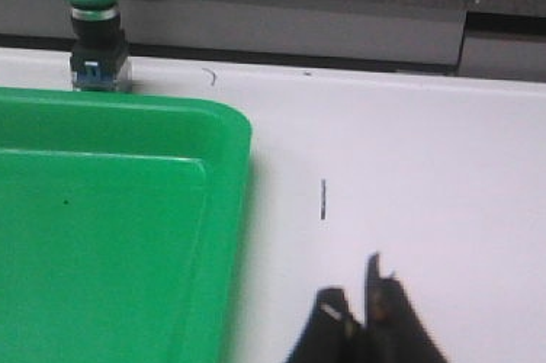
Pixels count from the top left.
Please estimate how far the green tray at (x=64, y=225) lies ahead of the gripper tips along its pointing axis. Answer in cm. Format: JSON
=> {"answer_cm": 22.3}
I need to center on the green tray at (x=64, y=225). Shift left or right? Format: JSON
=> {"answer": "left"}
